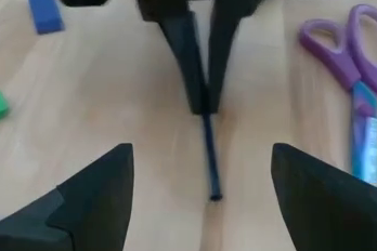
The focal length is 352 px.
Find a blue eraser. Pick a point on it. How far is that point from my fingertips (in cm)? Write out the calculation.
Where the fingertips would meet: at (205, 160), depth ≈ 11.0 cm
Blue eraser: at (45, 13), depth ≈ 27.8 cm
Forward = object depth - fingertip depth = 27.8 - 11.0 = 16.8 cm
Right of the fingertips ≈ -11.1 cm
Down from the fingertips ≈ -8.7 cm
Total distance = √(forward² + right² + down²) = √(16.8² + (-11.1)² + (-8.7)²) = 21.9 cm
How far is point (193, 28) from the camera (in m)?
0.200
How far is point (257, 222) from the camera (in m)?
0.175
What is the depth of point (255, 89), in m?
0.239
